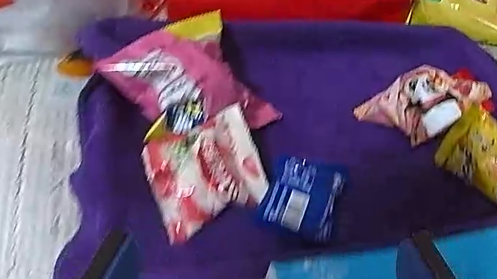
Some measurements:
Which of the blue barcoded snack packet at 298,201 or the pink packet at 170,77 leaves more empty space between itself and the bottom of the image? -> The pink packet.
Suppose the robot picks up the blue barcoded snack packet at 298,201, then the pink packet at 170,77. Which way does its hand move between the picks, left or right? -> Left.
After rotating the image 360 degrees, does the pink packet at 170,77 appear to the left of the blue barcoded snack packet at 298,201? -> Yes.
